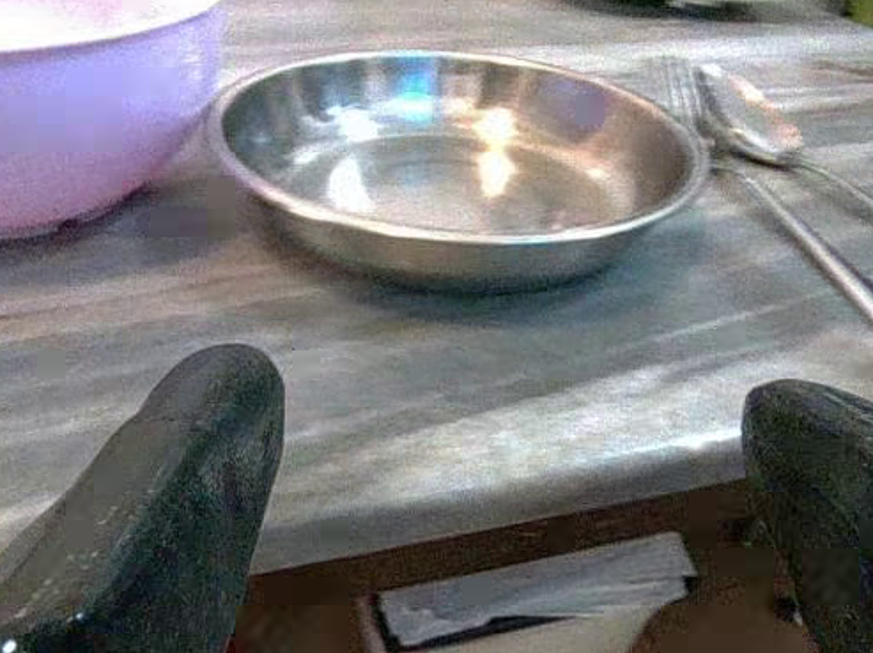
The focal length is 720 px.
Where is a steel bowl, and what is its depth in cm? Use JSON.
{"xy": [424, 169], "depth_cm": 25.7}
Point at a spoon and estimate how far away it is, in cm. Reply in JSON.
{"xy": [755, 130], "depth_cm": 32.8}
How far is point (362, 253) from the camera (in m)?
0.19
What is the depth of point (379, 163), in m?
0.25
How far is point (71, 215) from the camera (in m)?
0.20
